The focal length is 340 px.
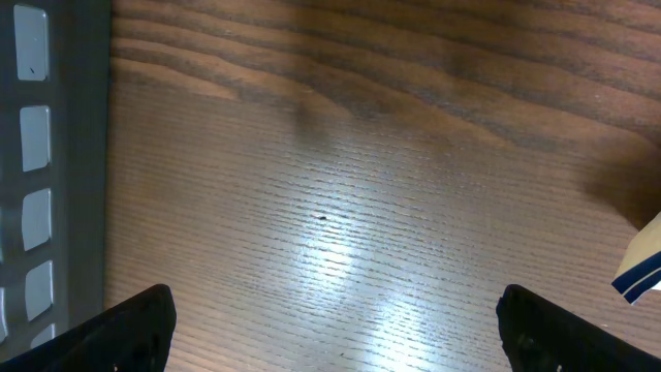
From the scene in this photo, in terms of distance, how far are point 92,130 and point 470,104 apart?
0.629 feet

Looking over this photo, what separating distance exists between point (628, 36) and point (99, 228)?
0.938 ft

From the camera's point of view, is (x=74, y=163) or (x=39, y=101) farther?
(x=74, y=163)

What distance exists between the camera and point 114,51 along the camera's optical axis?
178 mm

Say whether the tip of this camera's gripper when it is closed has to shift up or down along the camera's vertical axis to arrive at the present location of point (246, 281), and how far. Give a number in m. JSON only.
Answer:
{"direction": "down", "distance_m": 0.022}

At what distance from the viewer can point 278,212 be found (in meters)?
0.19

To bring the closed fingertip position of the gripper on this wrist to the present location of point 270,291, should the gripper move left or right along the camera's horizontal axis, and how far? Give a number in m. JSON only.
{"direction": "left", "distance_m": 0.036}

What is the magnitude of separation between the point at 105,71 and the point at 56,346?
0.525 feet

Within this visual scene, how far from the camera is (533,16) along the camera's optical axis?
5.76 inches

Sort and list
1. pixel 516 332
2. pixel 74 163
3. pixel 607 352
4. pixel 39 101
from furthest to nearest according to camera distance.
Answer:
pixel 74 163, pixel 39 101, pixel 516 332, pixel 607 352

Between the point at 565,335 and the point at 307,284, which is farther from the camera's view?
the point at 307,284

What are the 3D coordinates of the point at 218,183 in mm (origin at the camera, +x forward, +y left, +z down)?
(187, 64, -2)

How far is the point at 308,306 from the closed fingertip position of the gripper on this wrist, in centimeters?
10.9

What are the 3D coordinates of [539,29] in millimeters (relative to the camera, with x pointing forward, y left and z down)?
(147, -92, -70)

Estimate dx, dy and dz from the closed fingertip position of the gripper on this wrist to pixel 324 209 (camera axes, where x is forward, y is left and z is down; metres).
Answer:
(0.086, 0.003, -0.022)

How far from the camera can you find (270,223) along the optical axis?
188 mm

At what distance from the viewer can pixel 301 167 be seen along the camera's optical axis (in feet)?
0.58

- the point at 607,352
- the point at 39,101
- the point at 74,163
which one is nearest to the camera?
the point at 607,352

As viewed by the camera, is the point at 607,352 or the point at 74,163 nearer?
the point at 607,352

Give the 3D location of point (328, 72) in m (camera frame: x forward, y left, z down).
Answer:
(0.164, 0.002, -0.056)

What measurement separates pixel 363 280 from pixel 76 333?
14.0cm

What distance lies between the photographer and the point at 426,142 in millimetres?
165

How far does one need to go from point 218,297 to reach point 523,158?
0.19m

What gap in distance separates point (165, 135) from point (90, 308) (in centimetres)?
11.5

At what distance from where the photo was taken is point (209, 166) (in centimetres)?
18.5

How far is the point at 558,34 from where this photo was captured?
0.481 feet

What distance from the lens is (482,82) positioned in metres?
0.15
